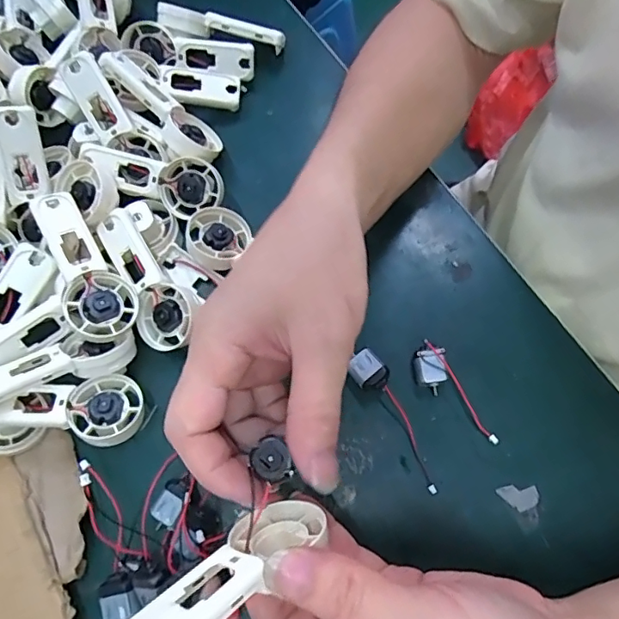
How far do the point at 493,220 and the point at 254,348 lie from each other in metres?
0.269

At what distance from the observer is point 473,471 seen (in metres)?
0.303

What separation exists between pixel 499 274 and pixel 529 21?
0.157m

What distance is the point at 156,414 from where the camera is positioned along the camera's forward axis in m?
0.320

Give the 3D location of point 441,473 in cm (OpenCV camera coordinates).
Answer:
(7.8, 9.6, 30.4)

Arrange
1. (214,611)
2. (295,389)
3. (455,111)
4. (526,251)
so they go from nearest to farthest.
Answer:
(214,611) → (295,389) → (455,111) → (526,251)

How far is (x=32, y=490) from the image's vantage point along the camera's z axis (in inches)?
12.06

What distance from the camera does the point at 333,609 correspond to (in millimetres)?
180

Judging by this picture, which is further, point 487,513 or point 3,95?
point 3,95

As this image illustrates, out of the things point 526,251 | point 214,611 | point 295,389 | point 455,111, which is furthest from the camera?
point 526,251

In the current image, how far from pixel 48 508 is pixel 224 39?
33.6cm

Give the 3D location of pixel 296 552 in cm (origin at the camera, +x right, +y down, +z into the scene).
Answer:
(-0.5, 8.8, 18.9)

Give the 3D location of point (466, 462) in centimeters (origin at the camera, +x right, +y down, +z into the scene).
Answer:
(9.3, 9.0, 30.5)

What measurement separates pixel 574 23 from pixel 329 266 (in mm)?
210

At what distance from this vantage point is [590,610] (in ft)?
0.671

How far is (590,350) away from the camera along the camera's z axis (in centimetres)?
34.2

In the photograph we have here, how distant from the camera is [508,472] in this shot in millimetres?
302

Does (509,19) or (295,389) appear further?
(509,19)

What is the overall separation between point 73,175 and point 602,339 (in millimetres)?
355

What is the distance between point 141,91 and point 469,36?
8.64 inches

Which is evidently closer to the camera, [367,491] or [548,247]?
[367,491]

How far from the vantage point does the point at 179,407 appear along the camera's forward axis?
0.204 meters

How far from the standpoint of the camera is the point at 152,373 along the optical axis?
0.325m
